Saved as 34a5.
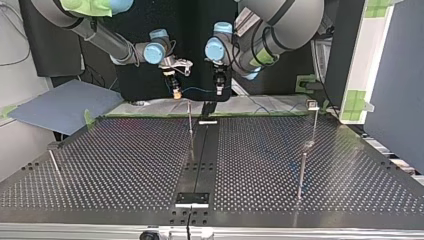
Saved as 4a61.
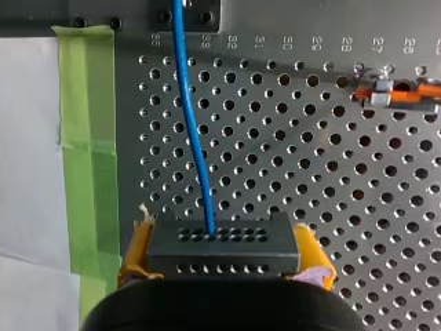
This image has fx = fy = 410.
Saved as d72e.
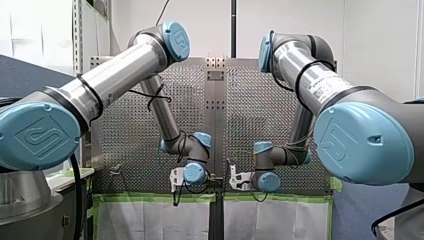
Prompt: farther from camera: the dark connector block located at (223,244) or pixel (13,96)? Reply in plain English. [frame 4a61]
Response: Of the dark connector block located at (223,244) and pixel (13,96), the one with the larger depth is pixel (13,96).

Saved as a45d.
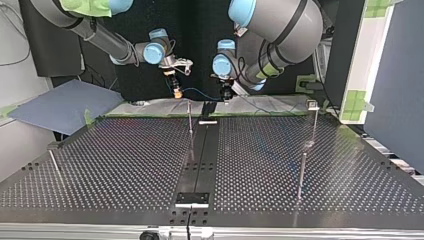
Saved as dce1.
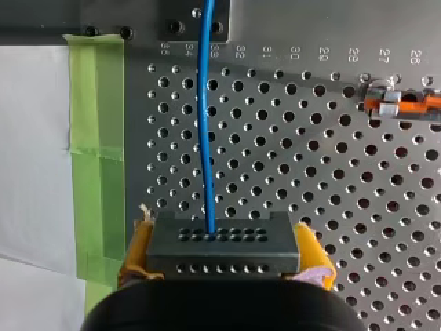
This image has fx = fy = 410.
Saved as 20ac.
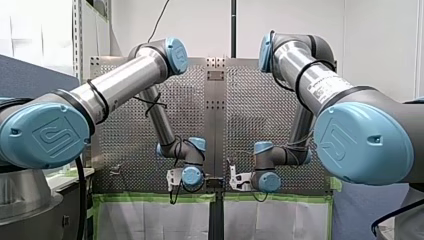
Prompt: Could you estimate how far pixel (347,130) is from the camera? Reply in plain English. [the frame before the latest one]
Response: The photo places pixel (347,130) at a depth of 30.2cm.

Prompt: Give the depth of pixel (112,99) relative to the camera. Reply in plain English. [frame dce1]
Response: From where the picture was taken, pixel (112,99) is about 34.3cm away.

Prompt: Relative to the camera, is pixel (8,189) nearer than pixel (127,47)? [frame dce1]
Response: No

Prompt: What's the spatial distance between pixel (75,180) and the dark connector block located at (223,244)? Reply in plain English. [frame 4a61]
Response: As the crow flies, pixel (75,180) to the dark connector block located at (223,244) is 28.2cm.

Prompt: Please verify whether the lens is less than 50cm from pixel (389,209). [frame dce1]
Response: Yes

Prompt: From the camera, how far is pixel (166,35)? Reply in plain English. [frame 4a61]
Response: From the lens, pixel (166,35) is about 31.6cm away.

